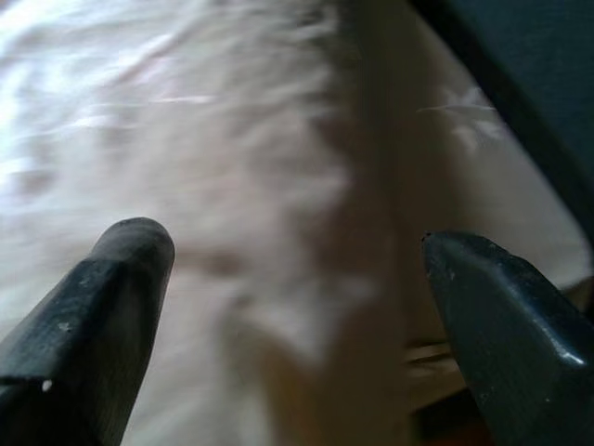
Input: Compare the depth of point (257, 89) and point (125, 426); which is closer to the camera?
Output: Point (125, 426)
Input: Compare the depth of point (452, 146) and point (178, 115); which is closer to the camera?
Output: Point (178, 115)
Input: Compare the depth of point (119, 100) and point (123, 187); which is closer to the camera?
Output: Point (123, 187)
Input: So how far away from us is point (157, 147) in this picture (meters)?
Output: About 0.168m
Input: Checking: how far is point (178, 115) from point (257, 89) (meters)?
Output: About 0.040m
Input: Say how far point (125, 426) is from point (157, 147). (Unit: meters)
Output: About 0.124m
